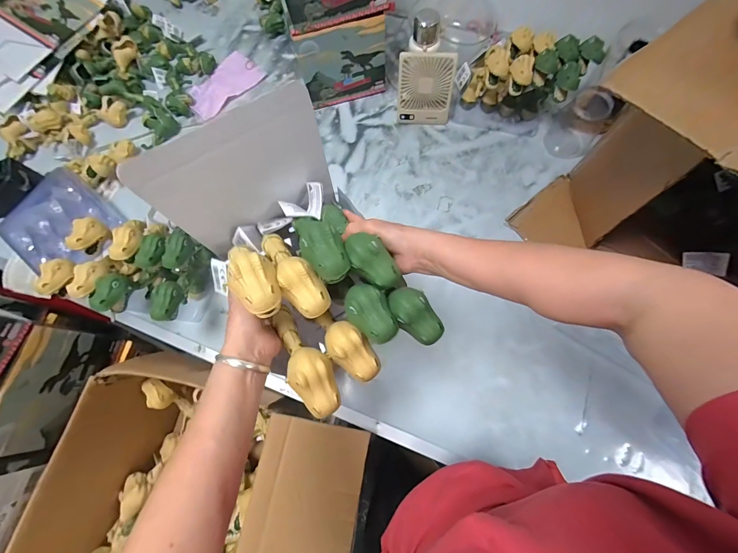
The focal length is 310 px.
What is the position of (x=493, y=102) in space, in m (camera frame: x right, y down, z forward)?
(0.320, -0.447, 0.808)

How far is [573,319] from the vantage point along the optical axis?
275mm

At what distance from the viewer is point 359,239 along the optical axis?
34.7cm

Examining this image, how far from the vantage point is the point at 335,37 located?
28.30 inches

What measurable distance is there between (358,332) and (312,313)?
57 mm

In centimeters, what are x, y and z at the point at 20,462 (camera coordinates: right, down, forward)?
(-62.6, 33.4, 56.4)

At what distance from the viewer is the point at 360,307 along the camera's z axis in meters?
0.34

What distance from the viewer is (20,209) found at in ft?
2.46

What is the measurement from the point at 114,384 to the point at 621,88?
964 mm

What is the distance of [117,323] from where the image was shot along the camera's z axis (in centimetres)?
71.2

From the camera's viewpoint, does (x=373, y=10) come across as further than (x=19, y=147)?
No

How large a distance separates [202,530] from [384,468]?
0.66 metres

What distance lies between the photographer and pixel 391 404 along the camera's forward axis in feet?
2.11

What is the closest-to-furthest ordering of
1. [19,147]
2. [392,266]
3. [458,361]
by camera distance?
[392,266] → [458,361] → [19,147]

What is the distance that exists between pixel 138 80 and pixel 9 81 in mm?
313

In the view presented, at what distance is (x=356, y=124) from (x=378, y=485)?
93.7 centimetres

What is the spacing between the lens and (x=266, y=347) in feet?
1.14

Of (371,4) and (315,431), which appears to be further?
(371,4)

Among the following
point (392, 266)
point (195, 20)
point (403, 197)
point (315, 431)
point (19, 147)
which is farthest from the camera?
point (195, 20)

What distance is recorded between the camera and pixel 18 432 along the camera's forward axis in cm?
54.2

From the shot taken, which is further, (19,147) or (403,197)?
(19,147)

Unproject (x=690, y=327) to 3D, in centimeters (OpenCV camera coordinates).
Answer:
(21.3, 3.4, 20.8)

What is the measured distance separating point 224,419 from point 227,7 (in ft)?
4.29
